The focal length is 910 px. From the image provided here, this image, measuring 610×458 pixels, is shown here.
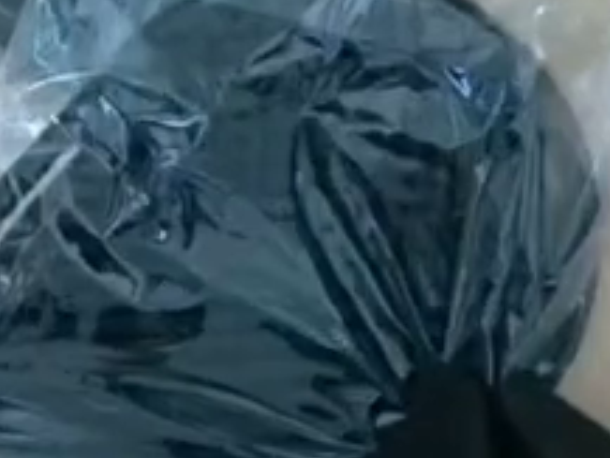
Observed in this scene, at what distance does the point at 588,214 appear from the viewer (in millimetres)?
93

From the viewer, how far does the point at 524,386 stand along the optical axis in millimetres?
97

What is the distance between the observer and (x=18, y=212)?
10.6 cm

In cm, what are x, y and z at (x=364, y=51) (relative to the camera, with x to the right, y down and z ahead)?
(0.7, -2.0, 10.1)

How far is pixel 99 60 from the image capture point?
0.108 meters

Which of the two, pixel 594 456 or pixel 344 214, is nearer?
pixel 594 456

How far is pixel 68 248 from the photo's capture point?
105 mm

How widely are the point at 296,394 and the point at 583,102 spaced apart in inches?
1.72

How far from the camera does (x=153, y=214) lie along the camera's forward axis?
0.340 feet

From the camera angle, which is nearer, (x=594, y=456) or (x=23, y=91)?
(x=594, y=456)

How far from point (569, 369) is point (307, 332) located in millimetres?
28

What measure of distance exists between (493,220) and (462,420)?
0.022 m

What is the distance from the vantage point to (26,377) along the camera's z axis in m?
0.105

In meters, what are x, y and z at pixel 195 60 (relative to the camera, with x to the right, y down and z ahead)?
(-0.012, -0.019, 0.105)

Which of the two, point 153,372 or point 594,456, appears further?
point 153,372

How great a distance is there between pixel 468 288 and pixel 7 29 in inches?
2.49

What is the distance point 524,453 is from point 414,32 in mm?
47

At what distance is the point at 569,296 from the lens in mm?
93

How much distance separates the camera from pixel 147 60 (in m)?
0.106

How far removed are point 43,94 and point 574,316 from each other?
66 mm

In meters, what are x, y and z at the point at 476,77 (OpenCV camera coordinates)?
(0.019, -0.017, 0.099)
